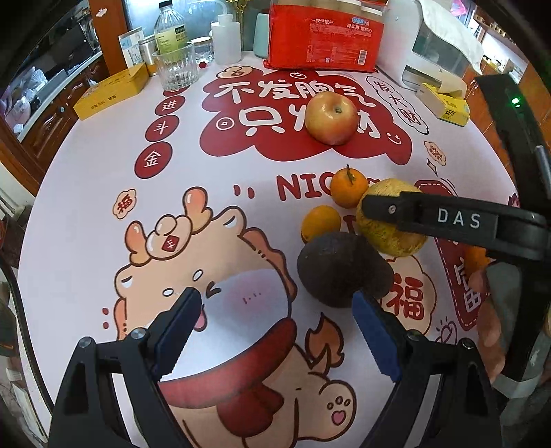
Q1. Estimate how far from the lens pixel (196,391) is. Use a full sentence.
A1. The depth of pixel (196,391) is 5.1 in.

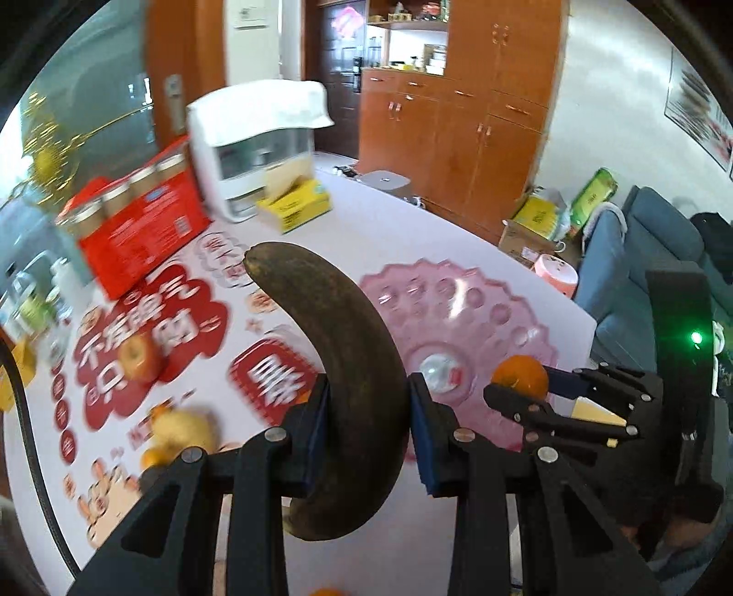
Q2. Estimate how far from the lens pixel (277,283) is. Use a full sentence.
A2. The depth of pixel (277,283) is 4.1 in.

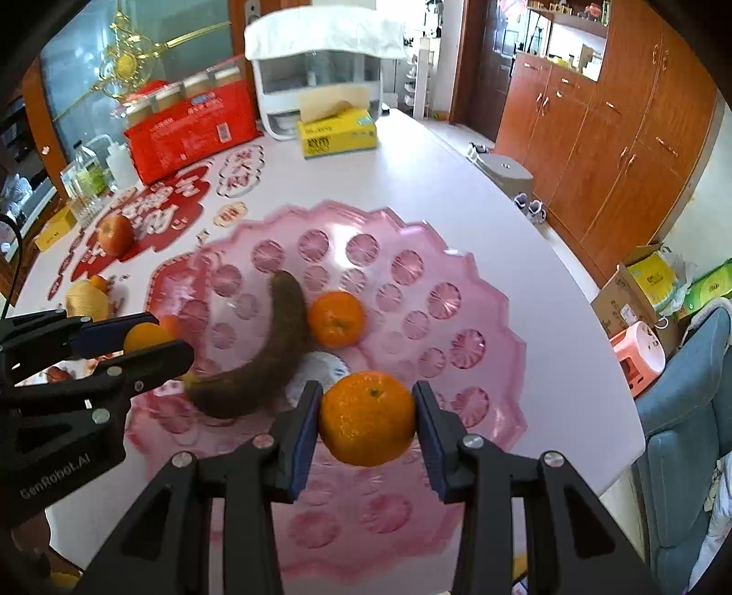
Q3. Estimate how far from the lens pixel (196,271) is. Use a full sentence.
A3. The depth of pixel (196,271) is 7.9 in.

